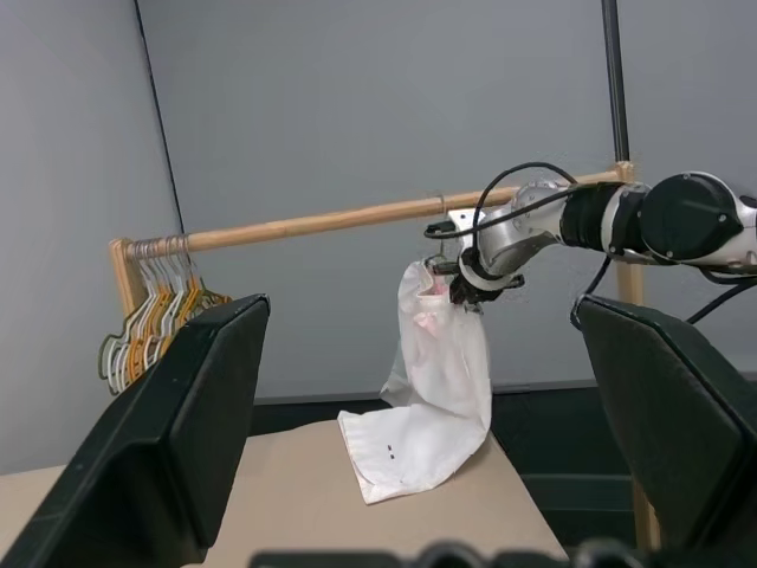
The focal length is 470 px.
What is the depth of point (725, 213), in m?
0.313
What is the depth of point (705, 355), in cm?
7.0
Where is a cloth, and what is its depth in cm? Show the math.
Pixel: (406, 449)
Edges: (378, 500), (465, 310)
Size in the image = √((465 - 378)² + (500 - 310)²) = 209 px
True size ≈ 26.3 cm
Depth = focal length · true size / size in the image = 470 · 26.3 / 209 = 59.1 cm
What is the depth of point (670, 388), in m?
0.073
